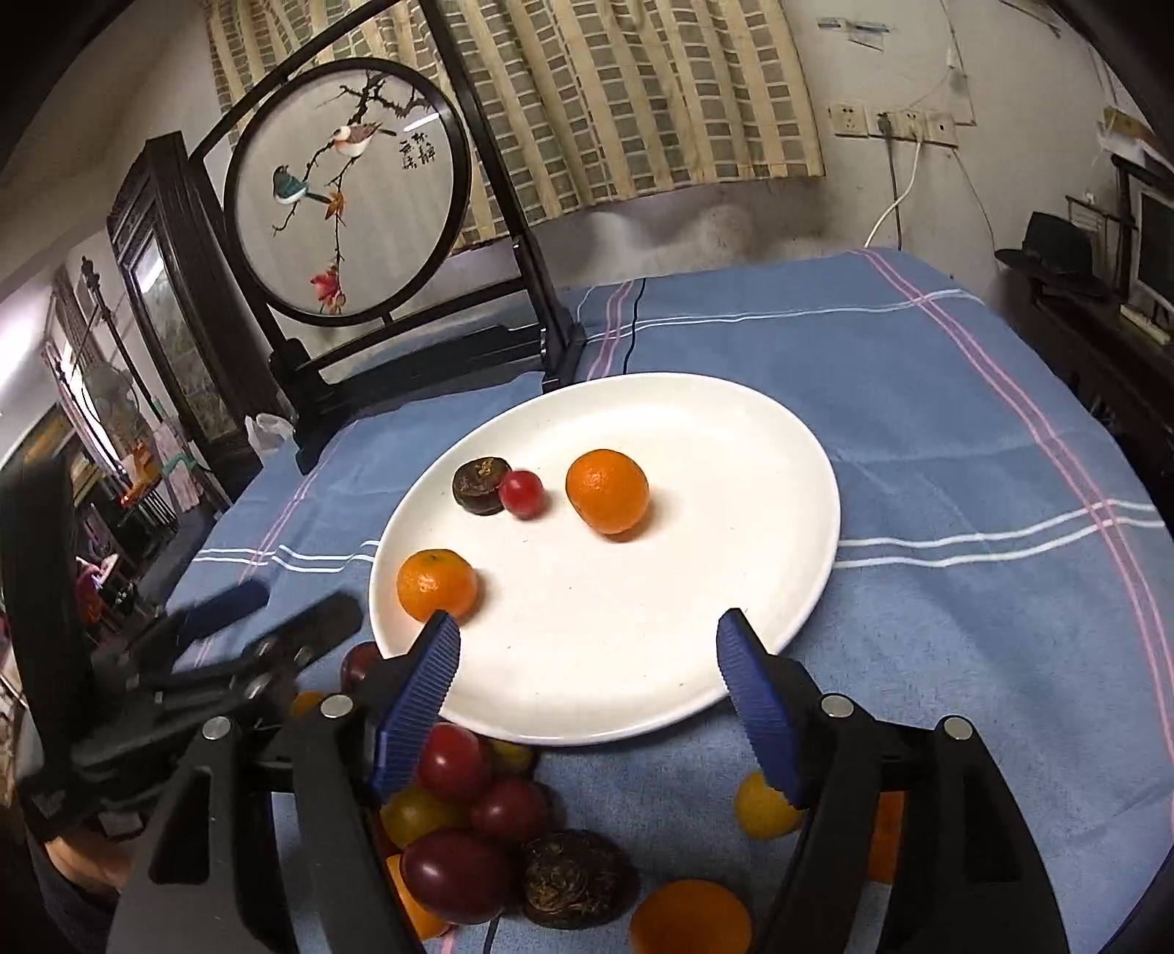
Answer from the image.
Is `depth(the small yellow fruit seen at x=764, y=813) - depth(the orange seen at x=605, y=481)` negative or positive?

Negative.

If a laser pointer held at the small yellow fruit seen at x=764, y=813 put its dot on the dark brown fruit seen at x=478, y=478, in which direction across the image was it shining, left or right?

Left.

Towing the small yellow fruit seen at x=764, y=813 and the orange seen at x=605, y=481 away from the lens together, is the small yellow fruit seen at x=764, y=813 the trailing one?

Yes.

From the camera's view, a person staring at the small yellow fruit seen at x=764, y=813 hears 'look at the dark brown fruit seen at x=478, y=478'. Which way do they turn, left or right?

Left.

